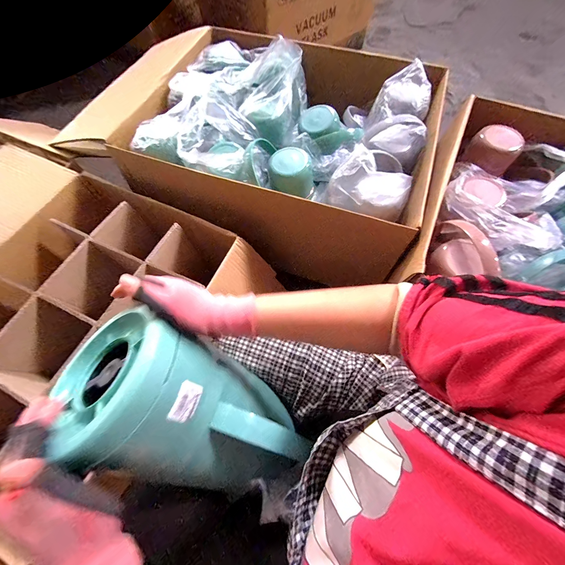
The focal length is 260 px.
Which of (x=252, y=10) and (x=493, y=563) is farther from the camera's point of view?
(x=252, y=10)

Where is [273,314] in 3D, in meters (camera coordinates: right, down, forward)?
(-0.009, 0.033, 0.270)

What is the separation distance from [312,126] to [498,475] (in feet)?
2.199

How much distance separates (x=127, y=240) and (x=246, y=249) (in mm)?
276

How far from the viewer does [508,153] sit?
1.868 feet

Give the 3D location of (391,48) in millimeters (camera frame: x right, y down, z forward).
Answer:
(697, -1489, 1645)

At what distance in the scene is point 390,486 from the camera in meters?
0.188

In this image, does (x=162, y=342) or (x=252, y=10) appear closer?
(x=162, y=342)

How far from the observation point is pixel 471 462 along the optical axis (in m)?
0.154

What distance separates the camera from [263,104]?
2.016ft

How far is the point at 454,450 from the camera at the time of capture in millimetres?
165

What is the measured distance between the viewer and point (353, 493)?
0.688 ft

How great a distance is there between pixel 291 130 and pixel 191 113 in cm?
25.2

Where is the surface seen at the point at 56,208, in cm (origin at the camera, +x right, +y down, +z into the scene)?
(-50.4, -16.5, 57.5)

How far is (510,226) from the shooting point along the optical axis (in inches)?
16.72

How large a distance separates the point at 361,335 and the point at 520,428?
14.4cm

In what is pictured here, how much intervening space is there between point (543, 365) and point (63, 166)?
878 millimetres

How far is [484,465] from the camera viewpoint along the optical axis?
14.8 cm

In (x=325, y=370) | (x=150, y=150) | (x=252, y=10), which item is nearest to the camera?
(x=325, y=370)

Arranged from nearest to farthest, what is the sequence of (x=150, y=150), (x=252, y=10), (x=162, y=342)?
(x=162, y=342)
(x=150, y=150)
(x=252, y=10)

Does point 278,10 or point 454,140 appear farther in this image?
point 278,10

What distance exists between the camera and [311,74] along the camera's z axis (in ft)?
2.663

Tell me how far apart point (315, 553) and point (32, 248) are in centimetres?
73.5
